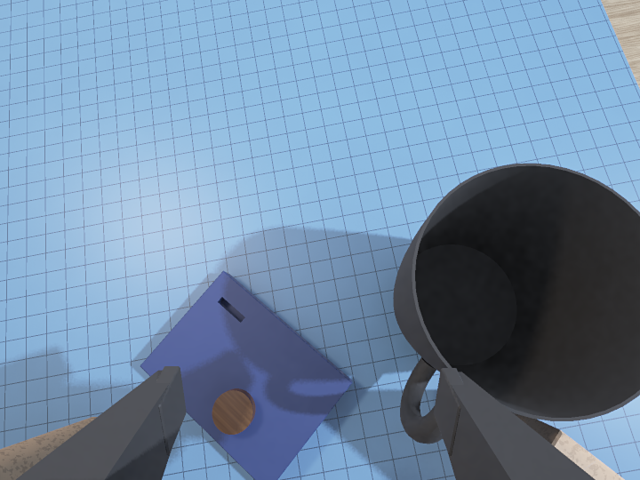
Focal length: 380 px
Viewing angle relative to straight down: 14 deg
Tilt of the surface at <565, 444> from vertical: 89 deg
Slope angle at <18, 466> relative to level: 90 deg
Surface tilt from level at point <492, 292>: 0 deg
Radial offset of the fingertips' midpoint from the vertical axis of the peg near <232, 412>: 6 centimetres
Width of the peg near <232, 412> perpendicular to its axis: 2 centimetres
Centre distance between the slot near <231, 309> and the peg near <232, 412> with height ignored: 6 centimetres
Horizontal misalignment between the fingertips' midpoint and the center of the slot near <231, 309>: 7 centimetres
